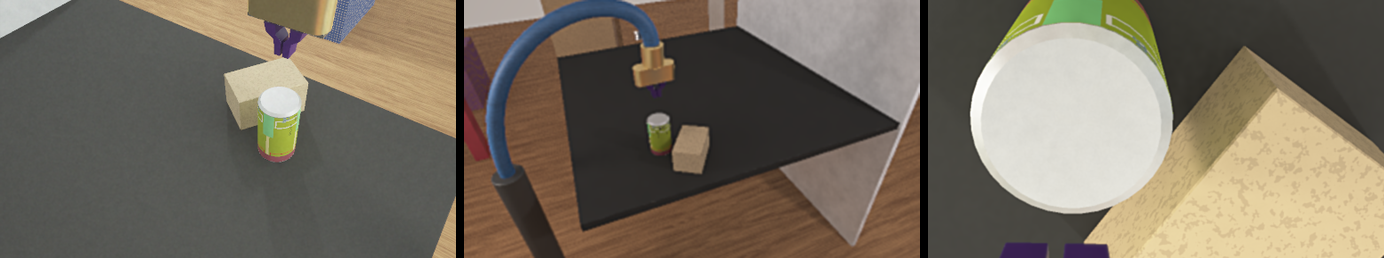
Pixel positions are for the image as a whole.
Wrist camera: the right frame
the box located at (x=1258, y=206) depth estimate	11.6 inches
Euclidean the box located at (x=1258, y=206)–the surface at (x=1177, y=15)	4.0 inches
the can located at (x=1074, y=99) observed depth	8.8 inches
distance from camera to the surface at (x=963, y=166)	14.2 inches
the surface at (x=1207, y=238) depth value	11.7 inches
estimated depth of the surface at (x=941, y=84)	13.6 inches
